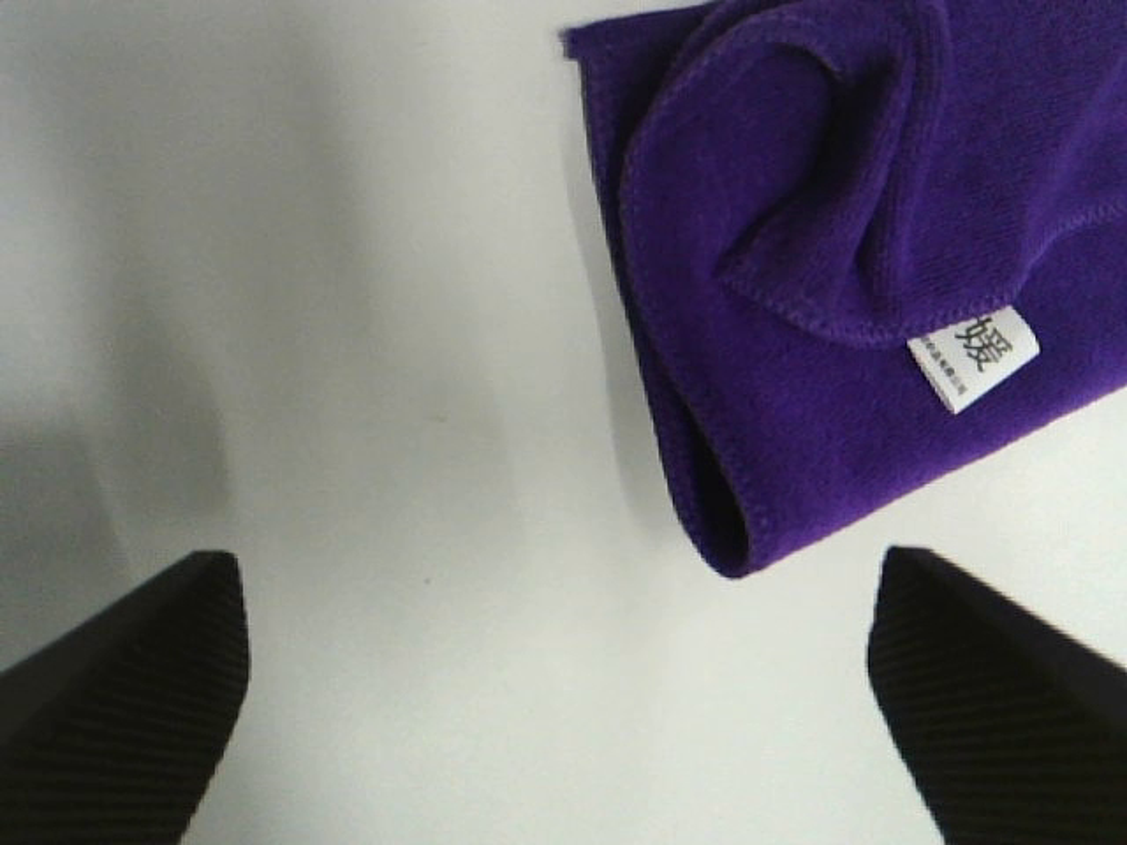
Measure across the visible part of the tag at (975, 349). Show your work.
Physical span ≈ 2.0 cm
Opposite edges: (958, 323), (999, 385)
Span in pixels = √((999 − 958)² + (385 − 323)²) = 74 px
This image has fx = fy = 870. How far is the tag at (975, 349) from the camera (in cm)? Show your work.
Depth = focal length × physical span / span in pixels = 870 × 2.0 / 74 = 23.5 cm
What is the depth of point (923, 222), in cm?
21.4
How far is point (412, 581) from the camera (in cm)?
18.6
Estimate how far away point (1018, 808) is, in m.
0.089
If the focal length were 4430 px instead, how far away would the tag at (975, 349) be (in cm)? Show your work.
Depth = focal length × physical span / span in pixels = 4430 × 2.0 / 74 = 119.7 cm
